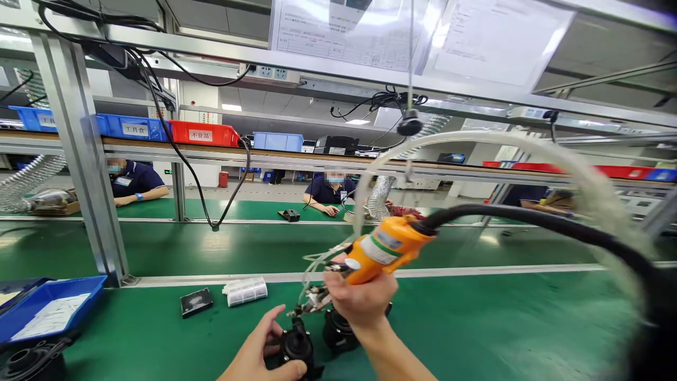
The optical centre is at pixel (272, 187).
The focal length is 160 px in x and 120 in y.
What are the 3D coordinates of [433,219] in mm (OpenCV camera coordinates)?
(142, 37, 145)

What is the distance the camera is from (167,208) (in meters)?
1.34

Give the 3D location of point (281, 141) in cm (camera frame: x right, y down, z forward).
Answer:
(2.2, -16.0, 43.4)

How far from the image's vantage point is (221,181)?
4256 mm

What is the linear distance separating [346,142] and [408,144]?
1.329 feet

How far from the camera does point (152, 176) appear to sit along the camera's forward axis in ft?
4.27

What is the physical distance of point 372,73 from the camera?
0.33 m

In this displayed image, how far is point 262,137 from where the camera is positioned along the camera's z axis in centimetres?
44.3

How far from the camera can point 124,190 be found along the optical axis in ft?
4.07

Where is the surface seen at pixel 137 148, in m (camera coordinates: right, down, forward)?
(-0.321, -0.122, 0.386)

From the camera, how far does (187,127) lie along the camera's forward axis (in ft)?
1.20

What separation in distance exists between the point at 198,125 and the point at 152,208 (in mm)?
1231

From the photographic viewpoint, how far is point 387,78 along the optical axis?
0.34 meters

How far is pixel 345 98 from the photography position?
1.732 ft
